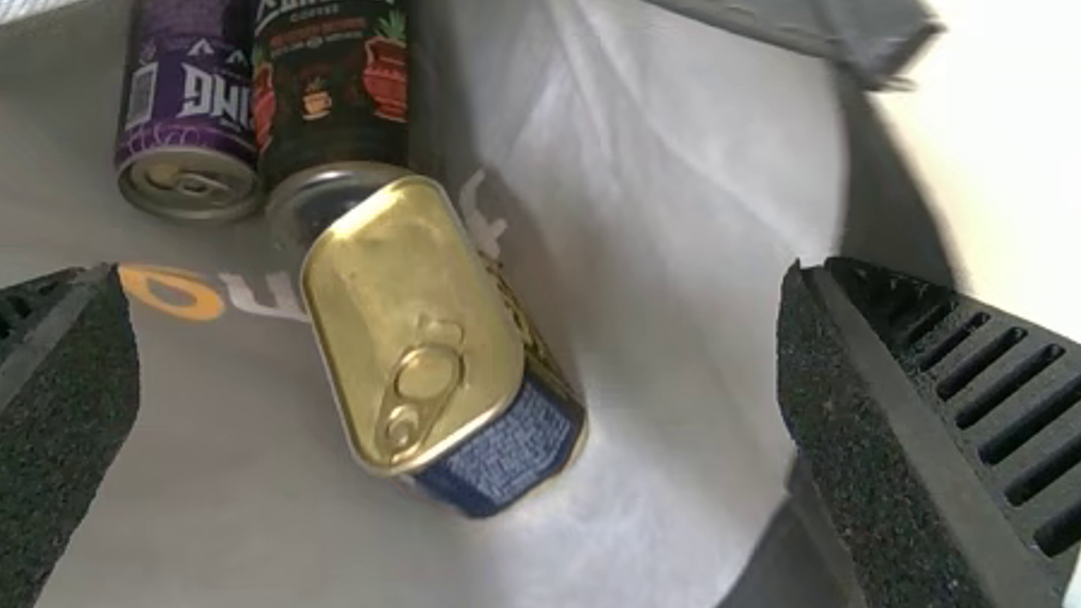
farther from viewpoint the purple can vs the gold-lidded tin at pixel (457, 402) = purple can
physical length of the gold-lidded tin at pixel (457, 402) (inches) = 4.1
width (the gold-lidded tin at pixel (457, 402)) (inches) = 2.5
